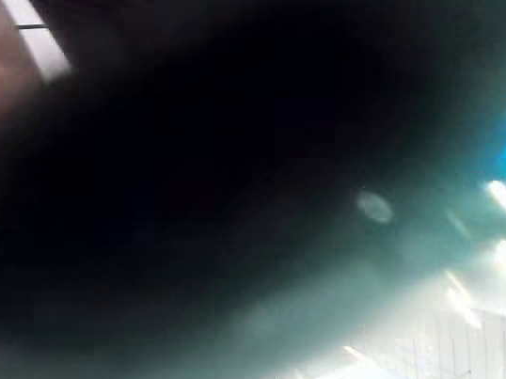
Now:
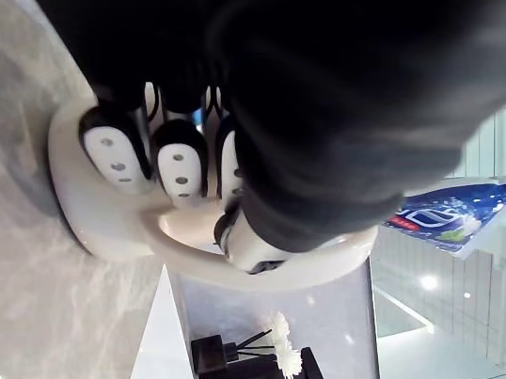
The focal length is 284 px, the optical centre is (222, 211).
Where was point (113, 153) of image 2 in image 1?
out of view
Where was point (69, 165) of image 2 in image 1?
out of view
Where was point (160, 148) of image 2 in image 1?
out of view
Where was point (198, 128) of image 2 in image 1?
out of view
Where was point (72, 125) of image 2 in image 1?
out of view
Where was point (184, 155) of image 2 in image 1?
out of view
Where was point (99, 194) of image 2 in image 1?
out of view
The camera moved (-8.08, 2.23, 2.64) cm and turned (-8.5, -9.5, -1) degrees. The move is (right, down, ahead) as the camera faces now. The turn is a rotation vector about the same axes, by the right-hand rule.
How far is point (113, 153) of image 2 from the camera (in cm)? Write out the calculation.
Match in image 1: out of view, so can't triangulate
Estimated depth ~ 9.1 cm
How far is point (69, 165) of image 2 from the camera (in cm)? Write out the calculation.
Match in image 1: out of view, so can't triangulate
Estimated depth ~ 10.7 cm
